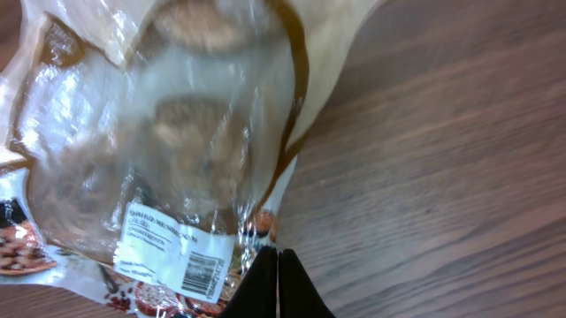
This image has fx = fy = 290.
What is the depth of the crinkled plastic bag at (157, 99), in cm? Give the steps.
Actual size ≈ 13.0 cm
Edge pixels: (21, 42), (295, 158)
Size in pixels = √((295 − 21)² + (158 − 42)²) = 298 px
Depth = focal length × actual size ÷ size in pixels = 290 × 13.0 ÷ 298 = 12.7 cm
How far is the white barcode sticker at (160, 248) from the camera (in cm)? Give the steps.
Actual size ≈ 5.4 cm
Edge pixels: (121, 236), (227, 271)
Size in pixels = √((227 − 121)² + (271 − 236)²) = 112 px
Depth = focal length × actual size ÷ size in pixels = 290 × 5.4 ÷ 112 = 14.0 cm
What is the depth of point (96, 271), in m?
0.14
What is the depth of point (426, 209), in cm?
13.6
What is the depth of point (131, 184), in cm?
13.7
